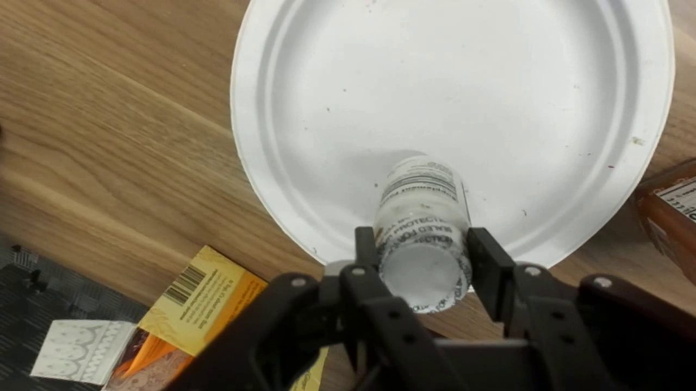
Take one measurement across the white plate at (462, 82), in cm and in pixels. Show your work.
Actual size ≈ 21.6 cm
Edges: (234, 133), (660, 133)
Size in the image = 660 - 234 = 426 px
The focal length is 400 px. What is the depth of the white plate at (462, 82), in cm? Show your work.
Depth = focal length × actual size / size in the image = 400 × 21.6 / 426 = 20.3 cm
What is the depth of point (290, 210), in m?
0.238
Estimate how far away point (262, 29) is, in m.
0.200
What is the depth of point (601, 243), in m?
0.244
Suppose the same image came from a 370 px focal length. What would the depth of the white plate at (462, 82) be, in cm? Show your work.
Depth = focal length × actual size / size in the image = 370 × 21.6 / 426 = 18.8 cm
